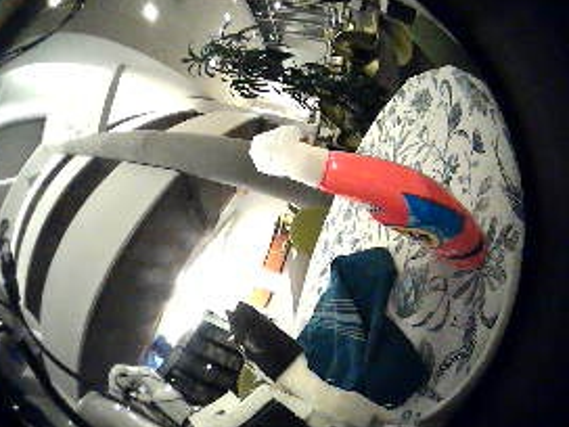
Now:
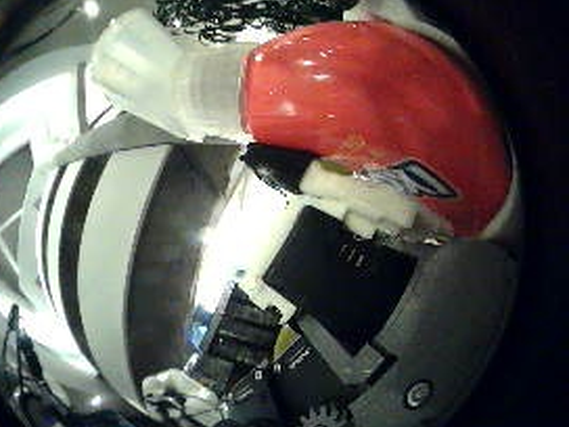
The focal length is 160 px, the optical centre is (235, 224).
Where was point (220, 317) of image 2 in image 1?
[181, 351]
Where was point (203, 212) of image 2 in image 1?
[191, 241]
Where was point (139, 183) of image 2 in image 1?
[140, 196]
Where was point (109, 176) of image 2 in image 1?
[113, 180]
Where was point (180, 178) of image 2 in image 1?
[178, 204]
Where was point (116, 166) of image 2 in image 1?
[121, 173]
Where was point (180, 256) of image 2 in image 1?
[157, 277]
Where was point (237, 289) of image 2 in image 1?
[205, 326]
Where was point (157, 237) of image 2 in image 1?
[142, 252]
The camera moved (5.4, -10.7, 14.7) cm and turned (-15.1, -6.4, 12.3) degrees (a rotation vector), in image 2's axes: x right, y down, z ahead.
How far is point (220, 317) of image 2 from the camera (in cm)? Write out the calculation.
In image 1: (181, 351)
Lens distortion: too large to triangulate
Depth by eye: about 353.5 cm
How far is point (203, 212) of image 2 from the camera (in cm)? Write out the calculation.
In image 1: (191, 241)
Lens distortion: small
Corrected for the turn = (191, 241) rotated by (15.1, 6.4, -12.3) degrees = (210, 206)
Parallax in x = 210 - 203 = 7 px, too small to triangulate
Depth by eye: about 298.2 cm
